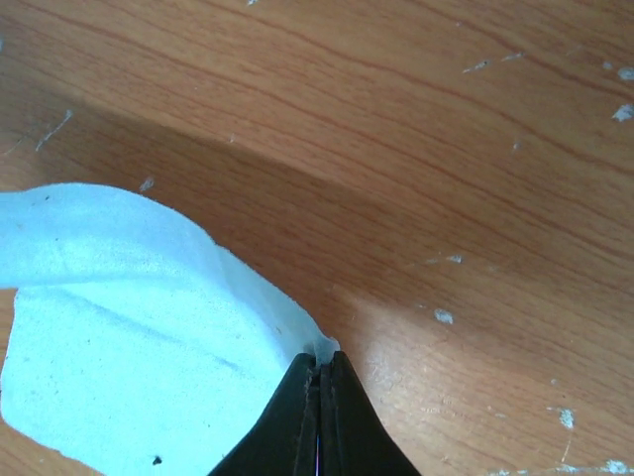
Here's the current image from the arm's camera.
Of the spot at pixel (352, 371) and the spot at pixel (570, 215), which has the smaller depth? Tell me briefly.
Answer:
The spot at pixel (352, 371).
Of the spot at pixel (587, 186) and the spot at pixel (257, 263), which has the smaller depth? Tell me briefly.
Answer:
The spot at pixel (587, 186).
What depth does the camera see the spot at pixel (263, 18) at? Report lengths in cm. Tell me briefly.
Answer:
Around 11.0 cm.
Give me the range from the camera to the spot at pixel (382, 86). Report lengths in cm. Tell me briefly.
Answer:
Roughly 10.8 cm.
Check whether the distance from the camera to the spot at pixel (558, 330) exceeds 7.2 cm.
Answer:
Yes
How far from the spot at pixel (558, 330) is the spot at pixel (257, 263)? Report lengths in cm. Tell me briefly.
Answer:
9.3 cm or so.
